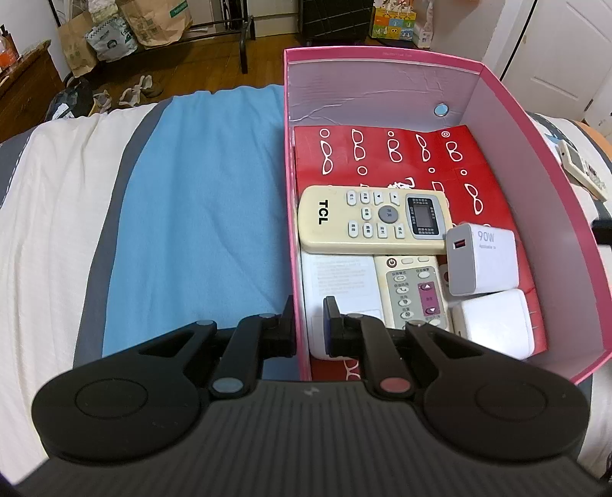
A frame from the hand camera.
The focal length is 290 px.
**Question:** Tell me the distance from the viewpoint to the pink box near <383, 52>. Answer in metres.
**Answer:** 0.221 m.

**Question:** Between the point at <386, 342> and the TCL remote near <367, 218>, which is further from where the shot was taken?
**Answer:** The TCL remote near <367, 218>.

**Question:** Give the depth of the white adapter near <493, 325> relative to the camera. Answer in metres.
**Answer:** 0.165 m.

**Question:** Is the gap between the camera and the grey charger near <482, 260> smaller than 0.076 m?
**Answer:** No.

